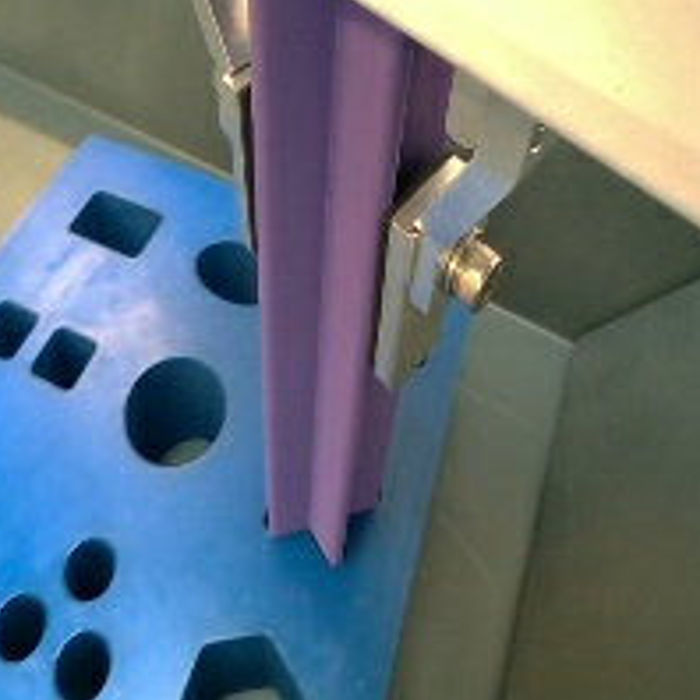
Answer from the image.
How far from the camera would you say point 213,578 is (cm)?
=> 19.3
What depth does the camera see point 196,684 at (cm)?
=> 18.5
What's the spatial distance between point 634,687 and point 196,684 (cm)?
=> 15.2
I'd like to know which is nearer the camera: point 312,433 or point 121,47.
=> point 312,433
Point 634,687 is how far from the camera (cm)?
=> 19.2
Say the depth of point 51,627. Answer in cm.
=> 17.9
